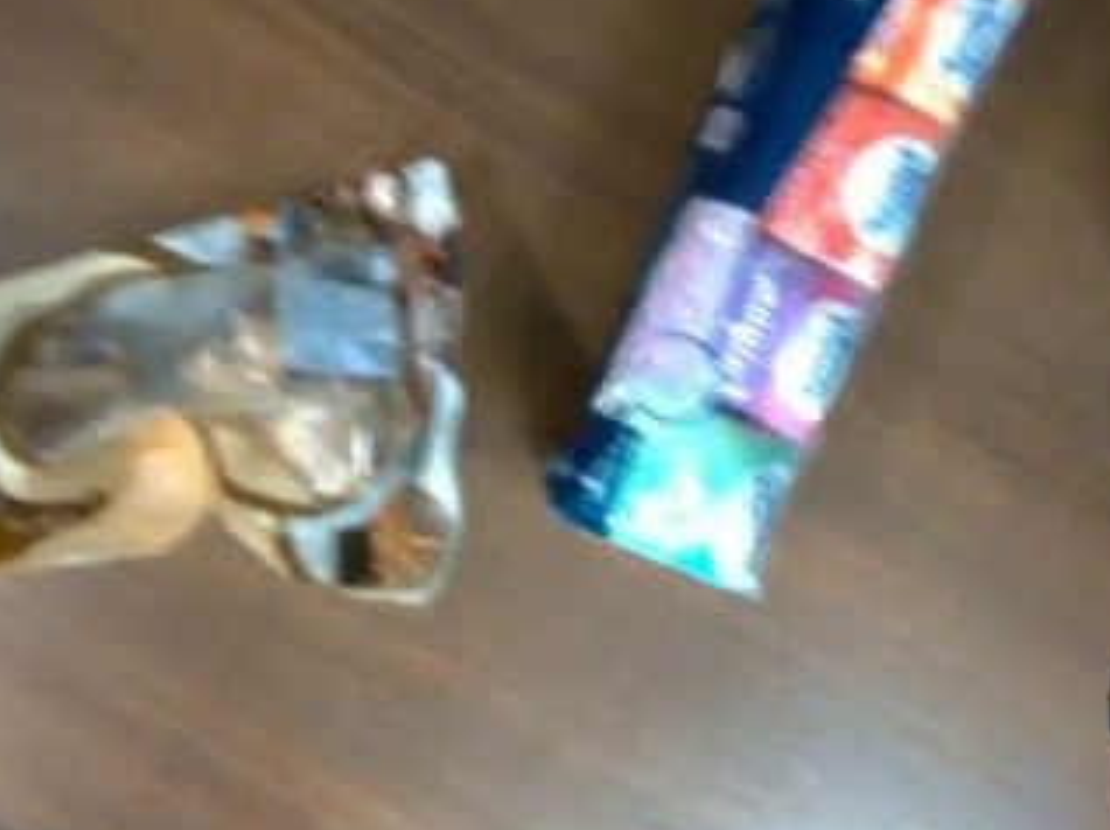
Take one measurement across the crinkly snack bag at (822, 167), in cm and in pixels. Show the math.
Actual size ≈ 7.7 cm
Edge pixels: (703, 112), (919, 213)
Size in the image = √((919 - 703)² + (213 - 112)²) = 238 px
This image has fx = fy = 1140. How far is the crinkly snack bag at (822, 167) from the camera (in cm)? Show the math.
Distance from the camera = focal length × actual size / size in the image = 1140 × 7.7 / 238 = 36.9 cm
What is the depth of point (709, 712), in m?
0.417
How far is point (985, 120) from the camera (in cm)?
40.9
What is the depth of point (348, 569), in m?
0.346
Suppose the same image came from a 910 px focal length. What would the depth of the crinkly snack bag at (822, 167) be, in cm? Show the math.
Distance from the camera = focal length × actual size / size in the image = 910 × 7.7 / 238 = 29.4 cm
